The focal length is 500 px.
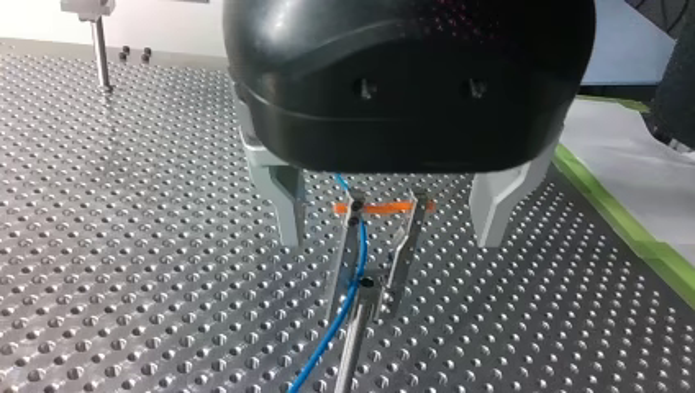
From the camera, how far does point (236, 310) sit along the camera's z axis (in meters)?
0.347

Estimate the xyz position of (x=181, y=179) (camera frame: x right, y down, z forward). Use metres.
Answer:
(-0.164, -0.031, 0.475)

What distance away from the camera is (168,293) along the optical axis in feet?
1.150

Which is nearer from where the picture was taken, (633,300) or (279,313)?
(279,313)

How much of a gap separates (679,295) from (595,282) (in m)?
0.077

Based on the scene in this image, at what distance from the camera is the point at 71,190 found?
429mm

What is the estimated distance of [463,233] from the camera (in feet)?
1.546

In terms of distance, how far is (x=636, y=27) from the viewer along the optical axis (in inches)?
43.41

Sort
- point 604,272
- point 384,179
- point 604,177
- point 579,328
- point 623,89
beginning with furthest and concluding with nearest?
point 623,89 > point 604,177 > point 384,179 > point 604,272 > point 579,328

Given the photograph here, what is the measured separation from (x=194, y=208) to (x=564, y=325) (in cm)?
32.0

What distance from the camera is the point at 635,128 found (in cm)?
80.7

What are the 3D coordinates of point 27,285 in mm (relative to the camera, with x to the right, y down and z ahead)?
(-220, 50, 336)

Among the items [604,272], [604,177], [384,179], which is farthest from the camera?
[604,177]

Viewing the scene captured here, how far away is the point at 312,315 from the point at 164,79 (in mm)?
450

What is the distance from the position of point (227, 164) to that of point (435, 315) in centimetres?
26.3

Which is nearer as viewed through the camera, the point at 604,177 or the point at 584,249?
the point at 584,249

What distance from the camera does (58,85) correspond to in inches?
23.41

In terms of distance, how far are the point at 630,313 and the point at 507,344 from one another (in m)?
0.127

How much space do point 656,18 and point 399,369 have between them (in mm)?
1207

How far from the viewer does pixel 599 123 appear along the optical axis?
2.615ft

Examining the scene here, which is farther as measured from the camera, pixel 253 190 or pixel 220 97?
pixel 220 97

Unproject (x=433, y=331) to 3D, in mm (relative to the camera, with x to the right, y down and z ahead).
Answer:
(58, 86, 359)

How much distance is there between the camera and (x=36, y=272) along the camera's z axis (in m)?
0.347
